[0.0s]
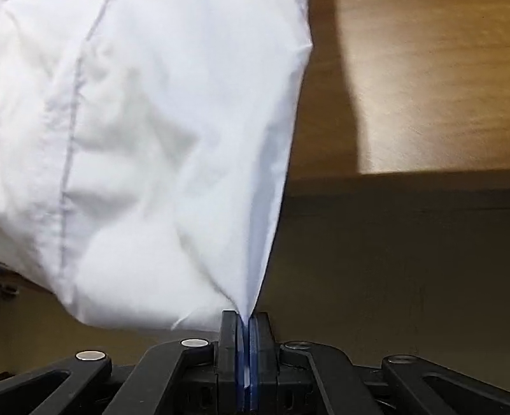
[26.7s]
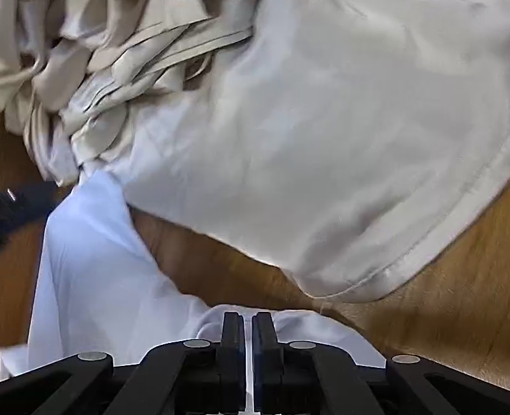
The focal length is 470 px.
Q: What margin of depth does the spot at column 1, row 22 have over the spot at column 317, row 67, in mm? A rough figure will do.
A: ~64 mm.
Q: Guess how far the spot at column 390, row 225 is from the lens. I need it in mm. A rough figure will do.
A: ~172 mm.
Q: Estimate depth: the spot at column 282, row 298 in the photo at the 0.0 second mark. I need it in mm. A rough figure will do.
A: ~1075 mm.
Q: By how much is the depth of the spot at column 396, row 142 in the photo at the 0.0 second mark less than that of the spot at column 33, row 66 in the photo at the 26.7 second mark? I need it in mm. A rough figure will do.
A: 90 mm.
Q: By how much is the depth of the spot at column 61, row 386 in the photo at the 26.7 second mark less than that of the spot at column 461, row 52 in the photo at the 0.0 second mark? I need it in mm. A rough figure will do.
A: 158 mm.
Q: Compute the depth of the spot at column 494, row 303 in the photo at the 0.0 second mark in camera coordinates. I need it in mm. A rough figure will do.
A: ~841 mm.
